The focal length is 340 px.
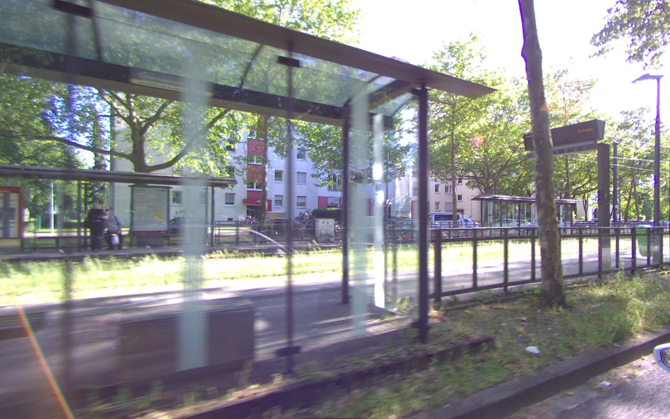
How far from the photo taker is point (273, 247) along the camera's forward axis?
40.4 feet

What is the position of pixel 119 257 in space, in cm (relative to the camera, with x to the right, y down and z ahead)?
(-611, 123, 964)

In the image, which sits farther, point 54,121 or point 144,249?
point 144,249

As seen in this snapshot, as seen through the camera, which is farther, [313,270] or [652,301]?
[313,270]

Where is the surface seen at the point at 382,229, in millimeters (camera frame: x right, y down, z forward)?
(500, 188, 3850)

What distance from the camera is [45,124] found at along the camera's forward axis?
1.89 meters

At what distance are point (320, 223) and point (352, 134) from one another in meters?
12.6

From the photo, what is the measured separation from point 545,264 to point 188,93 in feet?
15.7

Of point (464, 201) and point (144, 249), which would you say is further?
point (464, 201)

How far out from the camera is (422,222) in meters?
3.19

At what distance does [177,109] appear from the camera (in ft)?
7.20

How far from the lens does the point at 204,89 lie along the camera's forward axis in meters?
2.33

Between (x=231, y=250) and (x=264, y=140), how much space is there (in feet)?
17.2

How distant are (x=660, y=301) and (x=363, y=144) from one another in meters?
5.33

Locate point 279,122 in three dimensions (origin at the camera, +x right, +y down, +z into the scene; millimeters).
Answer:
(-434, -641, 2556)

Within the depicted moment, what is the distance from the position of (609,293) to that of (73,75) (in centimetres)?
689

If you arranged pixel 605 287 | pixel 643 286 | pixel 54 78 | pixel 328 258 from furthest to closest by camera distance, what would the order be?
pixel 328 258 → pixel 643 286 → pixel 605 287 → pixel 54 78

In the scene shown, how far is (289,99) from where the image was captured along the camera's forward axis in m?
2.54

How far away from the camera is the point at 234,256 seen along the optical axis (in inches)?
436

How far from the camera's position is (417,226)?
3248 millimetres

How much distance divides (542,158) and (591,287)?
2538mm

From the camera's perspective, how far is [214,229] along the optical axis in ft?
44.6

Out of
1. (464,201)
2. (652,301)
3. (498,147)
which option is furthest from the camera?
(464,201)
